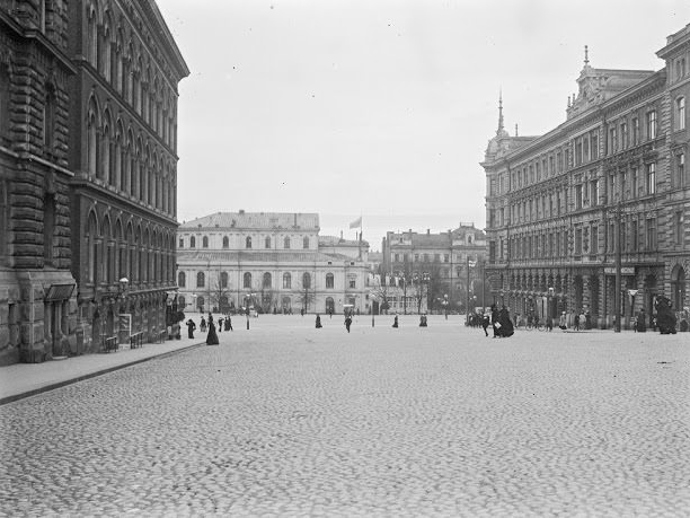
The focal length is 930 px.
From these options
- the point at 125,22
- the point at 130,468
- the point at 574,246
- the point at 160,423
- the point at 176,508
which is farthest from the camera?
the point at 574,246

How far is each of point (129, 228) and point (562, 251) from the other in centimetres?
4292

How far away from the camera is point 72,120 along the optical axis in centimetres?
3185

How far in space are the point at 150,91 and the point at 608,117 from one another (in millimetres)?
33340

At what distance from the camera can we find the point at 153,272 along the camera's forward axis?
157ft

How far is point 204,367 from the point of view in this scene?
92.0 ft

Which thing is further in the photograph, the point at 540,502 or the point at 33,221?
the point at 33,221

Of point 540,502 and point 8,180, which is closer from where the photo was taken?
point 540,502

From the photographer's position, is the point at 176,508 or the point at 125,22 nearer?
the point at 176,508

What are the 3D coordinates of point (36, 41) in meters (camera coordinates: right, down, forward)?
(-9.01, -6.36, 27.23)

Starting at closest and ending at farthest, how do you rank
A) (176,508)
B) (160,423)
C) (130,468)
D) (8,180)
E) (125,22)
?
(176,508) < (130,468) < (160,423) < (8,180) < (125,22)

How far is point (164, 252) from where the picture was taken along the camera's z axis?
5116cm

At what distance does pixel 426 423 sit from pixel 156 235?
35.7m

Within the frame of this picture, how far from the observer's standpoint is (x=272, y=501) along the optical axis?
9512 mm

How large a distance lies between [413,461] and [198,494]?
9.75 ft

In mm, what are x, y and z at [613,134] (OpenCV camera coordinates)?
(18494, -8529, 63858)

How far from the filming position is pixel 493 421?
49.5 ft

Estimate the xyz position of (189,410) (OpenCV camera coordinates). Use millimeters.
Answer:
(-2784, 2713, 16720)

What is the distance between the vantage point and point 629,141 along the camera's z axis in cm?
6036

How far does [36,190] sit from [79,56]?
6.18m

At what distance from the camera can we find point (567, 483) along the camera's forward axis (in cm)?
1032

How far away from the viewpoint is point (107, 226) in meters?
36.8

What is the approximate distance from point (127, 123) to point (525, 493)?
111 feet
